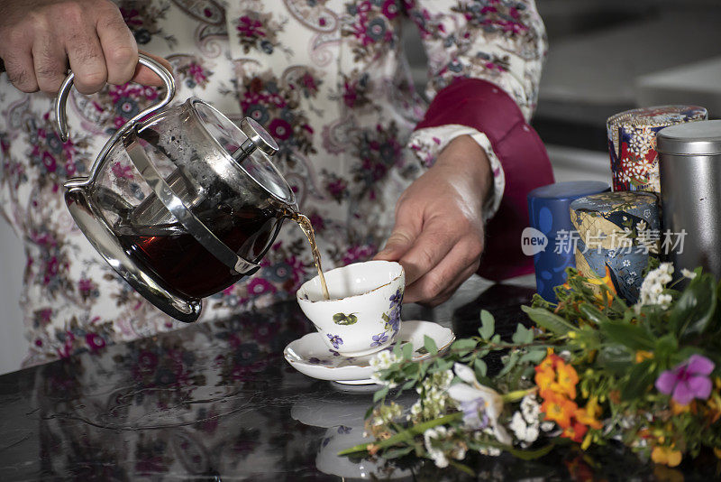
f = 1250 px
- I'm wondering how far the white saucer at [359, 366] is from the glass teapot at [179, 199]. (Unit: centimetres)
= 18.4
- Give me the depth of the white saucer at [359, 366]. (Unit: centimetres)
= 93.9
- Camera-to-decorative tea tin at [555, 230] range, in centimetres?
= 102.4
